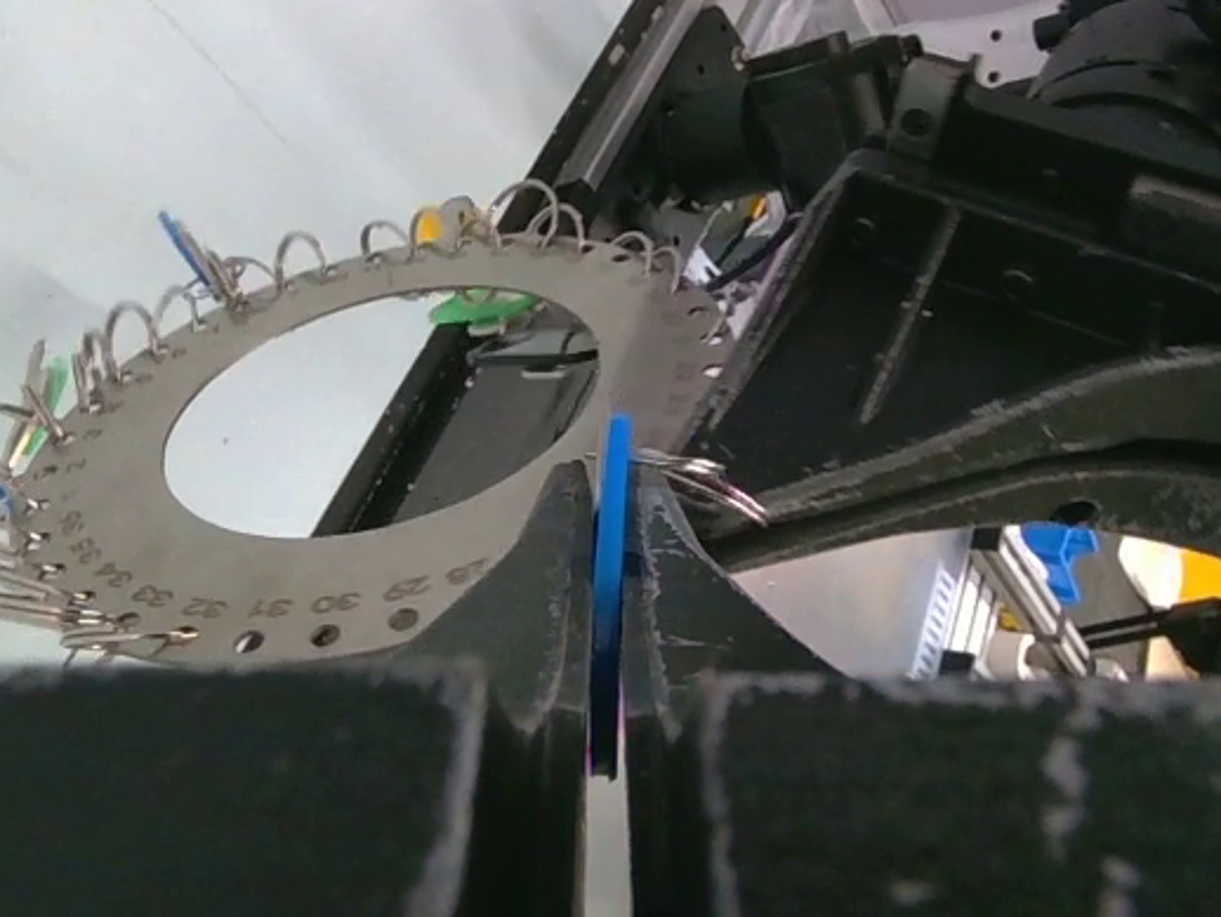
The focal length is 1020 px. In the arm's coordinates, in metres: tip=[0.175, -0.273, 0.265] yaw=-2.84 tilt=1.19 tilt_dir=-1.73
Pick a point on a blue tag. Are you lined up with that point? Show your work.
Blue tag: pixel (616, 564)
Going straight down, the gripper lands at: (20, 478)
Offset right in the picture ≈ -0.034 m, after correcting for the viewing angle (in raw pixels, the point is right of the landing spot)
Offset up in the picture ≈ -0.007 m
Picture right, in the arm's axes = (cos(yaw), sin(yaw)) = (cos(-2.84), sin(-2.84)) = (-0.955, -0.297)
Picture up, in the arm's axes = (-sin(yaw), cos(yaw)) = (0.297, -0.955)
Move = offset right * picture right + offset up * picture up = -0.034 * (-0.955, -0.297) + (-0.007) * (0.297, -0.955) = (0.030, 0.017) m
New position = tip + move = (0.175, -0.273) + (0.030, 0.017) = (0.205, -0.256) m
Distance to move = sqrt(0.030^2 + 0.017^2) = 0.034 m
Lined up (within 0.02 m)? 0.034 >= 0.02, so no
